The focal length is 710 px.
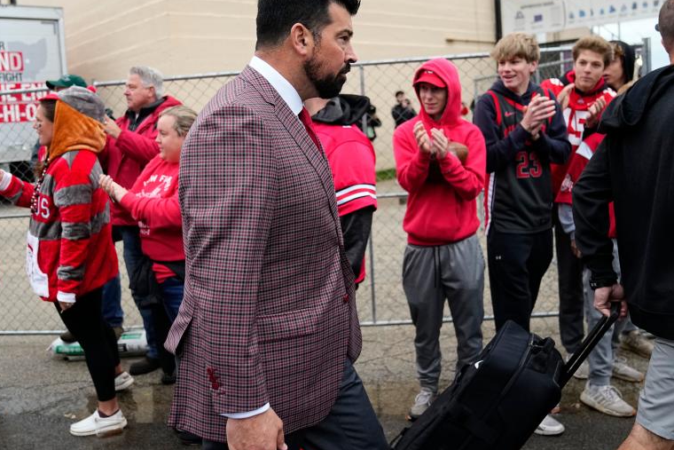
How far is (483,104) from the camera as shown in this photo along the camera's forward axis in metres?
4.12

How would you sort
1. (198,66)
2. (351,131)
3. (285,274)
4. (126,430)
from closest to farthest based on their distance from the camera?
(285,274)
(351,131)
(126,430)
(198,66)

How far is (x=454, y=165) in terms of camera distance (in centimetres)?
368

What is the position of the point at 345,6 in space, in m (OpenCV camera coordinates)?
(0.03, -0.68, 2.20)

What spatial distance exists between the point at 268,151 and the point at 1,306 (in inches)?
264

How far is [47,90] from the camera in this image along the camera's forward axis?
5.22 metres

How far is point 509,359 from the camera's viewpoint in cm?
255

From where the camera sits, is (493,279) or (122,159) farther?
(122,159)

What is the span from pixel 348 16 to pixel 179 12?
12689mm

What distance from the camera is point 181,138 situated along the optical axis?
4.03m

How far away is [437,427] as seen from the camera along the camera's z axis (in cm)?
253

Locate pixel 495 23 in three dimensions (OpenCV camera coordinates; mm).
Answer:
(4544, -5778, 20142)

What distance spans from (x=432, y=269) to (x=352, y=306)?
1.69 metres

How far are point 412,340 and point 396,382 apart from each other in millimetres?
843

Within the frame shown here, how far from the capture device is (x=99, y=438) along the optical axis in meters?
4.16

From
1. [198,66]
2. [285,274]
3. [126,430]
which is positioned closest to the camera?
[285,274]

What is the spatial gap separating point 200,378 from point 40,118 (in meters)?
2.51

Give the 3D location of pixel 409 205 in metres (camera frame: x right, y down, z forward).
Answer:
(0.42, -0.11, 4.10)

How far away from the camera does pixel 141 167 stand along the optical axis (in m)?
4.98

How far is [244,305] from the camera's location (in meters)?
1.88

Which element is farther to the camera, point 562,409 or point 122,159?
point 122,159

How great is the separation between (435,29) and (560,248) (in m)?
15.4

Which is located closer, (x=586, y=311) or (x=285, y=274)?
(x=285, y=274)
